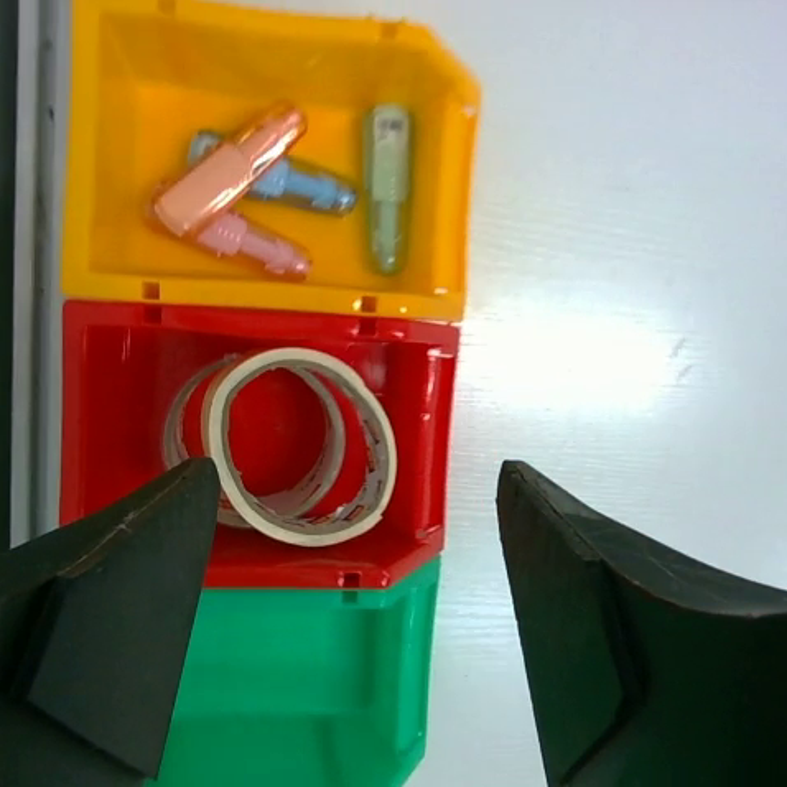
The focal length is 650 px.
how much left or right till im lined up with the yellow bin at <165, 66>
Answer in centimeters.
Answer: About 9.3 centimeters left.
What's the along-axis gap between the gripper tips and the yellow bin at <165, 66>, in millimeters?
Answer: I'd say 223 millimeters.
